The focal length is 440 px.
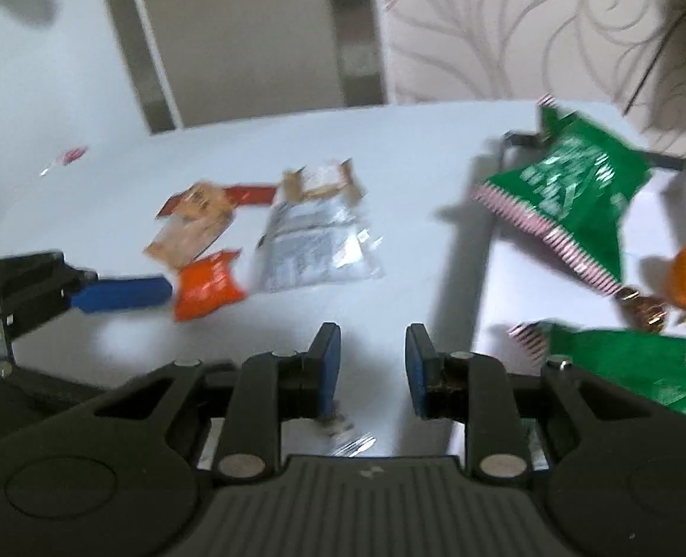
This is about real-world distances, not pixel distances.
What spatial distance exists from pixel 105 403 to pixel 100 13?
0.730 m

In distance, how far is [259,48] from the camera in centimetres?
52.4

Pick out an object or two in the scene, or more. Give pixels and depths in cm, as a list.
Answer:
- small biscuit packet (321, 180): 34.6 cm
- wrapped chocolate (644, 310): 21.7 cm
- brown-red packet (197, 221): 33.5 cm
- silver packet (310, 239): 29.4 cm
- orange packet (209, 286): 29.2 cm
- tiny wrapper scrap (342, 431): 21.9 cm

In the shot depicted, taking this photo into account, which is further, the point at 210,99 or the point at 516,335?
the point at 210,99

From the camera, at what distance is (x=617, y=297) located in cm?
24.2

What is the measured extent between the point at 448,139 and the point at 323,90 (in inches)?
8.96

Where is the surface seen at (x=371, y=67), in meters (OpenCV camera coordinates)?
(0.034, -0.266, 0.514)

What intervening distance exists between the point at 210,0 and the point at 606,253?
0.544 m

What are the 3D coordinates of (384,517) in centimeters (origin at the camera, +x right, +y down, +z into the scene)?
(0.5, 3.0, 5.0)

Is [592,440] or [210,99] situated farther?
[210,99]

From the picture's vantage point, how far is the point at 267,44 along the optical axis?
519mm

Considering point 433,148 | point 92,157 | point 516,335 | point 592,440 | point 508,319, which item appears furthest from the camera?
point 92,157

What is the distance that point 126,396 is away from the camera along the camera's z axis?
0.076 m

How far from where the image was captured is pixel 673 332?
0.218 metres

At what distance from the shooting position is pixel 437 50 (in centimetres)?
53.6

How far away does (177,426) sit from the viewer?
7.0 cm

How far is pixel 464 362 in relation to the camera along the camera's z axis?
9.9 centimetres

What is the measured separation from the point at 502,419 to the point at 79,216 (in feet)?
1.625
